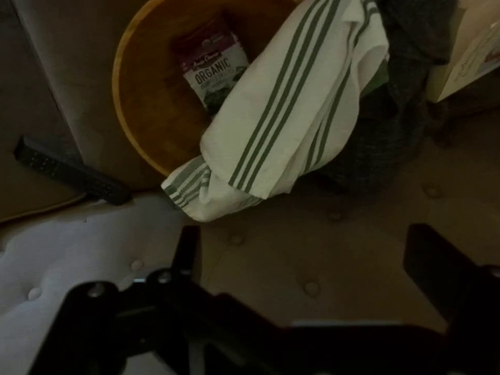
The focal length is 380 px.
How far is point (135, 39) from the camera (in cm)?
44.5
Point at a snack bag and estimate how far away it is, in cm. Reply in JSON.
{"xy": [214, 65], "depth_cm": 52.1}
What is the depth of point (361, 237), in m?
0.554
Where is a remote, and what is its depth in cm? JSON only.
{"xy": [70, 169], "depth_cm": 62.3}
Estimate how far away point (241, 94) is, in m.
0.463
